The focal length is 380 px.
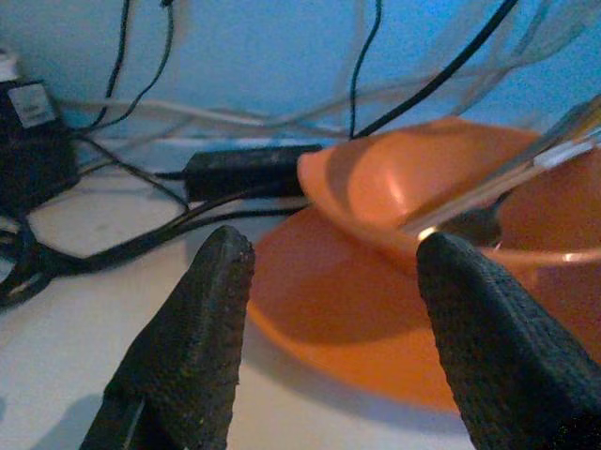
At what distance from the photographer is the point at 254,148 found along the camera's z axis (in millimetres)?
382

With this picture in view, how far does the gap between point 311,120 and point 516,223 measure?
21.1 centimetres

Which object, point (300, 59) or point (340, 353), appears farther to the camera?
point (300, 59)

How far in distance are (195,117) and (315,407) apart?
1.012 feet

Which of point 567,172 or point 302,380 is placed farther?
point 567,172

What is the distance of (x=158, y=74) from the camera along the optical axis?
36.6 cm

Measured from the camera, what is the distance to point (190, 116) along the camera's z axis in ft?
1.253

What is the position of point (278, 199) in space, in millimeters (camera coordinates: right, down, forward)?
(-22, -27, 345)

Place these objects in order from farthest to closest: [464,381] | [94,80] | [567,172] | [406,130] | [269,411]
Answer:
1. [94,80]
2. [406,130]
3. [567,172]
4. [269,411]
5. [464,381]

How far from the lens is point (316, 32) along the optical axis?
0.328m

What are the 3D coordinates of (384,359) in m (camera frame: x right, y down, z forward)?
(0.038, 0.061, 0.177)

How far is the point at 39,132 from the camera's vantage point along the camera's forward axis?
13.84 inches

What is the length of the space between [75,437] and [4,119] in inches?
11.33

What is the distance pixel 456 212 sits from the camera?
23.1 centimetres

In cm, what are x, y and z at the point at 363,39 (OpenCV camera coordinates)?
(5.3, -16.4, 32.6)

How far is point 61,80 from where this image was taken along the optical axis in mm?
379

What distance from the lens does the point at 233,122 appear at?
1.233 feet

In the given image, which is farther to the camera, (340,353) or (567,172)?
(567,172)

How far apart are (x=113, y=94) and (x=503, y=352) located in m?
0.420

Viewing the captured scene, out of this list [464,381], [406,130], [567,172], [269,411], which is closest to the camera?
[464,381]

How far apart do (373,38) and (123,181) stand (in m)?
0.286

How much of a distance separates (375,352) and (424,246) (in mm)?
99

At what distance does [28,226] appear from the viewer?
9.75 inches
